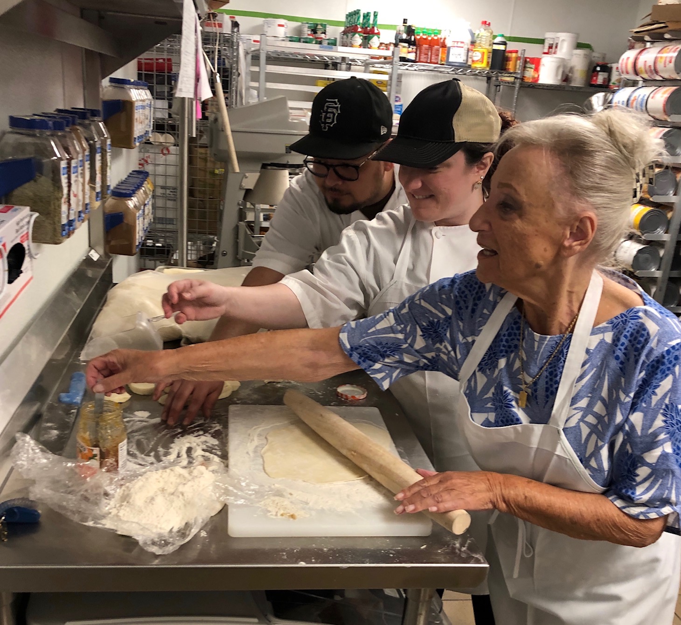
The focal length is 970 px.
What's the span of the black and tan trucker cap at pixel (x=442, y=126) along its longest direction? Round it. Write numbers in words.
one foot
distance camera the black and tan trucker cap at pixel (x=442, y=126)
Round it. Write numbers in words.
six feet
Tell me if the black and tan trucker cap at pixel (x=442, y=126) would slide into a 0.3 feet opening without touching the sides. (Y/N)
N
